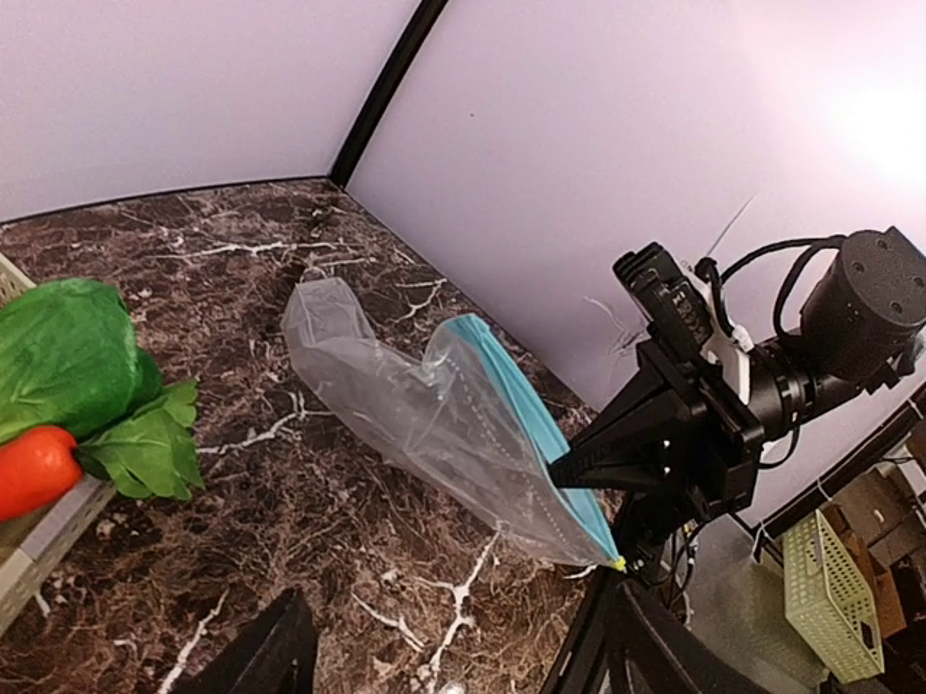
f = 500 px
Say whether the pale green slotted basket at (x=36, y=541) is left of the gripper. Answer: yes
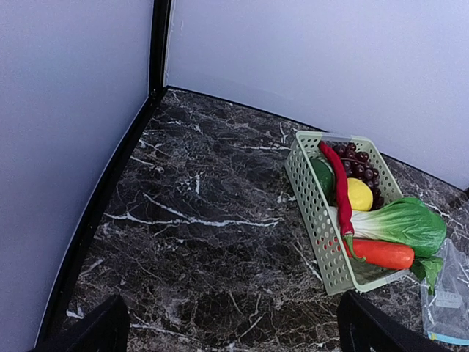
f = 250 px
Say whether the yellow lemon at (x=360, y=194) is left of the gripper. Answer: no
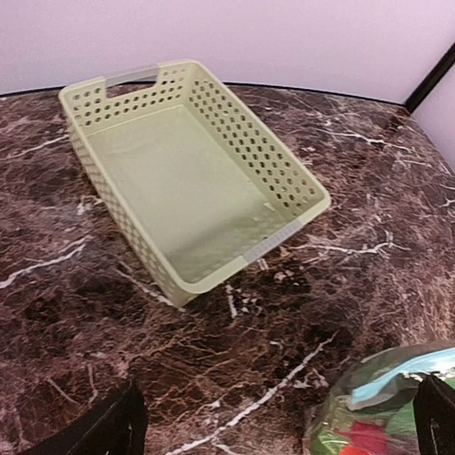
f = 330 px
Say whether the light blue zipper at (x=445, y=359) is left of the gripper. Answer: no
